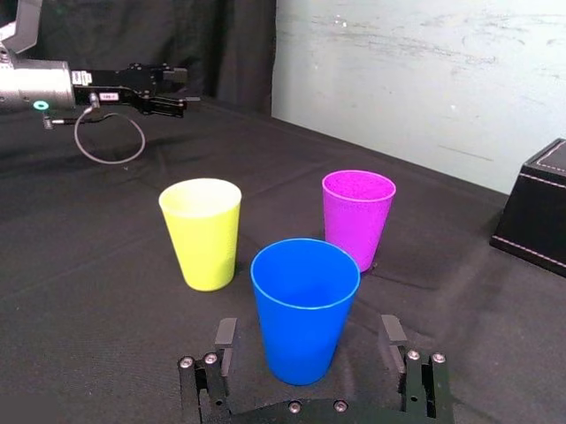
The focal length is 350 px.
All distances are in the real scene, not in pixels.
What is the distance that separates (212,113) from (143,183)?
1.154ft

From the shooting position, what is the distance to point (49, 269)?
1.037 feet

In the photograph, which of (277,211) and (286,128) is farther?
(286,128)

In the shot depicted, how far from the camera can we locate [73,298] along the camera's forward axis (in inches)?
11.34

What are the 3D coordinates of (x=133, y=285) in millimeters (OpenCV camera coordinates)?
(-134, 60, 303)

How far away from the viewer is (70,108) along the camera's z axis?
1.378 ft

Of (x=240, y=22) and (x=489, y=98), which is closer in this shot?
(x=489, y=98)

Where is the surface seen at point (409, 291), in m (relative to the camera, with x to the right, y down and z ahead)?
(0.109, 0.066, 0.310)

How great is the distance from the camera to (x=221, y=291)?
301mm

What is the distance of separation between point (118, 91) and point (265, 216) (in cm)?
24.4

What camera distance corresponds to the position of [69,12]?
737 millimetres

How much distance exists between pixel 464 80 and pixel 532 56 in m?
0.117

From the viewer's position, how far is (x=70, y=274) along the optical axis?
0.312m

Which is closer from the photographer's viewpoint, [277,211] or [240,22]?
[277,211]

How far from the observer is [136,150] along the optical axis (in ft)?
1.864

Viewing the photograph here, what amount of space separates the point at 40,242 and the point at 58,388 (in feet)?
0.613

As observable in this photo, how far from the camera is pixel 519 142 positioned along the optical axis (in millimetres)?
662

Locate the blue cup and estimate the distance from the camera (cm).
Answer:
[304,296], 24.7 cm
